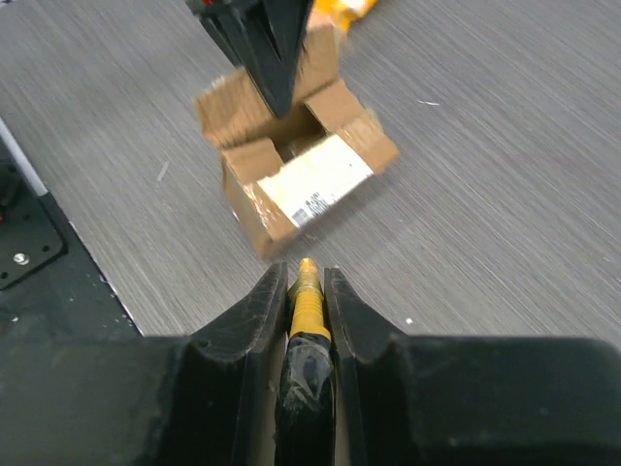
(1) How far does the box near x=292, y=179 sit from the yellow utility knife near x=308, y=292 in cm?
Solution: Roughly 15.7 centimeters in a straight line.
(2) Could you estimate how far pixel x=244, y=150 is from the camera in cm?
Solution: 26.8 centimeters from the camera.
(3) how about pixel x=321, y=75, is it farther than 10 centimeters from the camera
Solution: Yes
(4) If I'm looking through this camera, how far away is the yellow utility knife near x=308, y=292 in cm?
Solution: 11.8 centimeters from the camera.
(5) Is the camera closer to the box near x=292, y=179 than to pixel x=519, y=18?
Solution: Yes
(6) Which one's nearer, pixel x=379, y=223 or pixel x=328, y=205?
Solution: That's pixel x=328, y=205.
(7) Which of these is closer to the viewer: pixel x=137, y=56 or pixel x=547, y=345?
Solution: Pretty sure it's pixel x=547, y=345.
